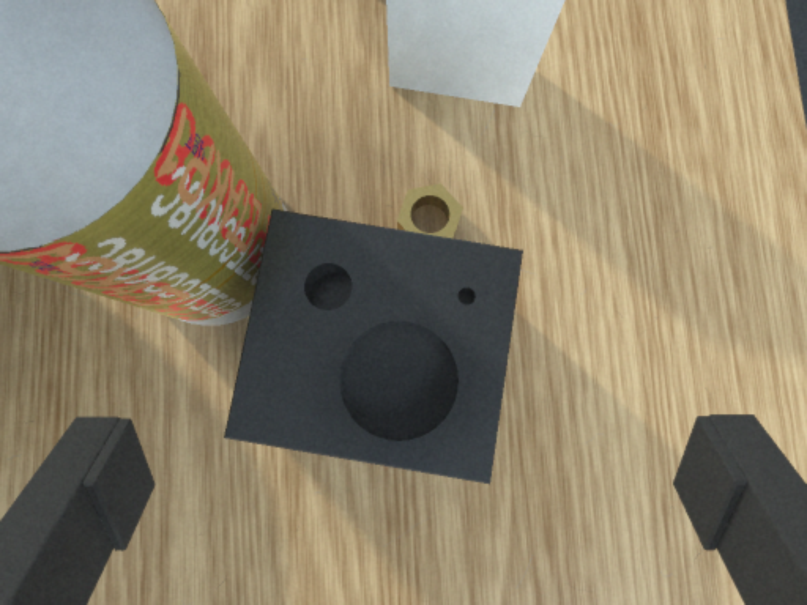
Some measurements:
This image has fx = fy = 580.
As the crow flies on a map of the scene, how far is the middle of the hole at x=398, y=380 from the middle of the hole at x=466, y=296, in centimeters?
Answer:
2.6 cm
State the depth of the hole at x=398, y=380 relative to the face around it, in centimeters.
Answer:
0.6 cm
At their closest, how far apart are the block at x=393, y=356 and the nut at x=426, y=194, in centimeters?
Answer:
0.8 cm
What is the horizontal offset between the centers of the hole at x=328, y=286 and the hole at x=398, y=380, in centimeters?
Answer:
2.8 cm
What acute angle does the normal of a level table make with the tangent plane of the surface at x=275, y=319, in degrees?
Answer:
90°
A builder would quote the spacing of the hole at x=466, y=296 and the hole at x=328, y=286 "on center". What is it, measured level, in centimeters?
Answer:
3.4 cm
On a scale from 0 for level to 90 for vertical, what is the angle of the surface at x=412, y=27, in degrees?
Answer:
90°
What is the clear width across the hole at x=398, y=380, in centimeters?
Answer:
2.8 cm
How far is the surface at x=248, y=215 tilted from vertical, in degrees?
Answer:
0°
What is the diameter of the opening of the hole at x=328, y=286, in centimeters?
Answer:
1.2 cm
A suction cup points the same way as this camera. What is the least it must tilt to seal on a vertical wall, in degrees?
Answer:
81°
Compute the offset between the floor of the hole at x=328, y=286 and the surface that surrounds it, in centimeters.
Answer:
1.2 cm
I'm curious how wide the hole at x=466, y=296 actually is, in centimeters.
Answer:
0.4 cm
